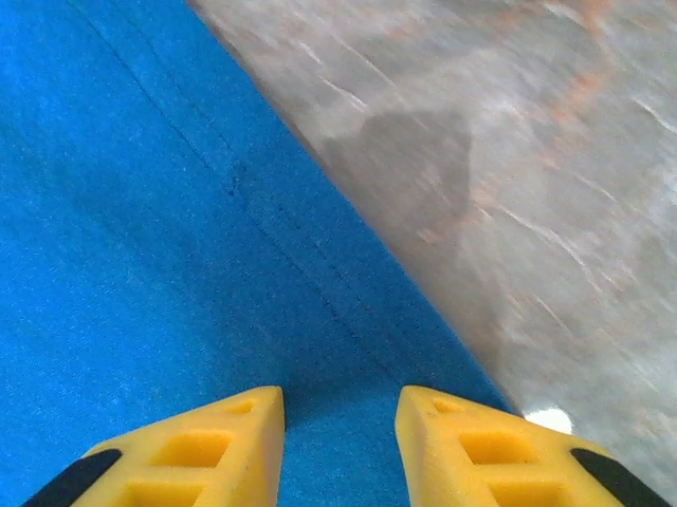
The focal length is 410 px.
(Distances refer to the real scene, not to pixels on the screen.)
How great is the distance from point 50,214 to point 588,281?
0.115 meters

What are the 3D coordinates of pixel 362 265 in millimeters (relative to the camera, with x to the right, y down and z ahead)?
(4, 3, 83)

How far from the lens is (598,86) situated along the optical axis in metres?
0.075

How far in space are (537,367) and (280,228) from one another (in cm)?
6.1

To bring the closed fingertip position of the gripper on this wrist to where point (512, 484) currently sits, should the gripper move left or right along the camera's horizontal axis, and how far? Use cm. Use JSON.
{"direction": "right", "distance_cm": 2.3}

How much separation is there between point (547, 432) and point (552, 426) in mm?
25

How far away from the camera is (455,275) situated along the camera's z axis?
8.5 centimetres

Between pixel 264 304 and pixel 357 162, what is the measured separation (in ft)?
0.116

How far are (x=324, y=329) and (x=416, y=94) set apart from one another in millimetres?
50

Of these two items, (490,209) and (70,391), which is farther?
(70,391)

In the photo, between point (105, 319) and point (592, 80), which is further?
point (105, 319)

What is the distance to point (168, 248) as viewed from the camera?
0.290 ft

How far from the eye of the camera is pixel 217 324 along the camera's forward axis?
91 mm

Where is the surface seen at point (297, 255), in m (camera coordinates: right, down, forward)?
(-0.009, 0.001, 0.084)

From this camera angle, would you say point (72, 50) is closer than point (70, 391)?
Yes

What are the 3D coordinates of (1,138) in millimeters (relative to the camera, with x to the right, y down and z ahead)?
(-74, -24, 89)

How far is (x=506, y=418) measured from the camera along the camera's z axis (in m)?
0.073

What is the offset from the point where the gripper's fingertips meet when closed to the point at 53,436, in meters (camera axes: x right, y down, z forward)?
(-0.076, 0.013, 0.013)

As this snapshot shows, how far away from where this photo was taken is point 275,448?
8.2 cm

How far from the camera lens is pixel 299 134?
0.083 meters

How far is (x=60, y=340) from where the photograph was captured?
9.9 centimetres

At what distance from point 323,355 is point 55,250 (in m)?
0.065

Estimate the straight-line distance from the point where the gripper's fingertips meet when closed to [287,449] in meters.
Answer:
0.018

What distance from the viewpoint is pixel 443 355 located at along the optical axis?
8.5 centimetres
